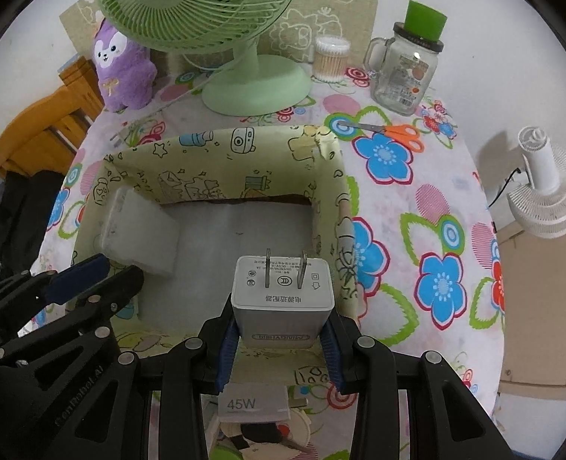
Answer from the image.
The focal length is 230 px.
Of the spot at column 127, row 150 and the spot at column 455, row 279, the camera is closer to the spot at column 127, row 150.
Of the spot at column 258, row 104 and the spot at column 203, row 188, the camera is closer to the spot at column 203, row 188.
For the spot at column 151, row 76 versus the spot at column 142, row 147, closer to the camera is the spot at column 142, row 147.
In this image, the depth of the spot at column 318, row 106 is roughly 11.7 inches.
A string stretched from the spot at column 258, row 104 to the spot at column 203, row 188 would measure 6.7 inches.
